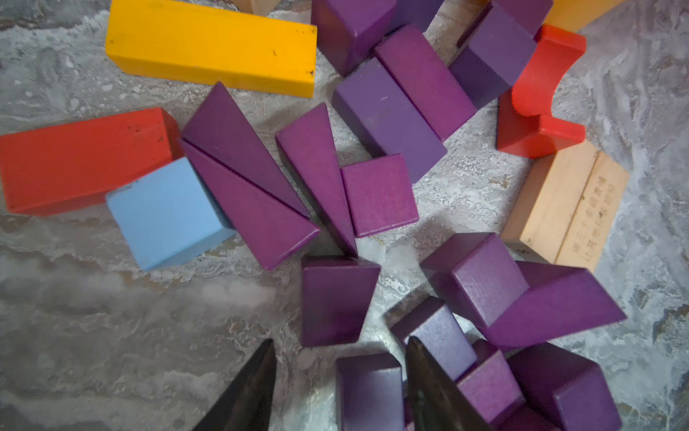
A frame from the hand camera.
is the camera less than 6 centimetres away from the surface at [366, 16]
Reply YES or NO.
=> NO.
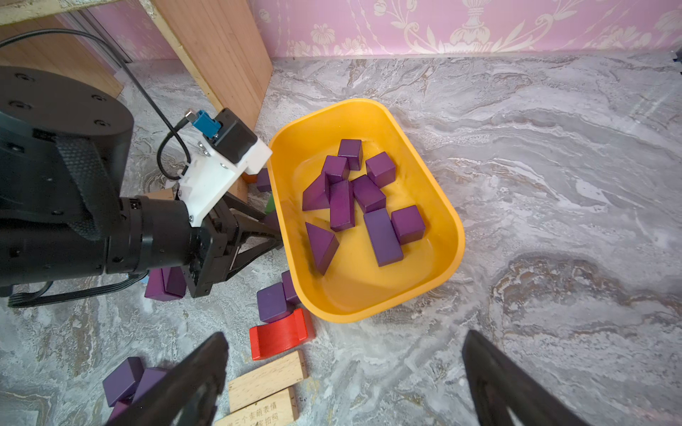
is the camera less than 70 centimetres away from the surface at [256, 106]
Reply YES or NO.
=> YES.
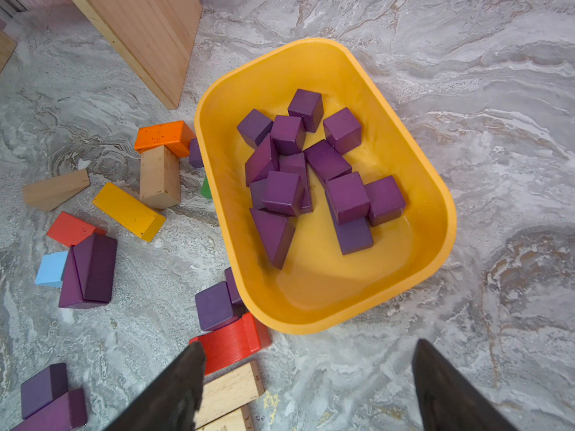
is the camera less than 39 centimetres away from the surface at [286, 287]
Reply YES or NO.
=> YES.
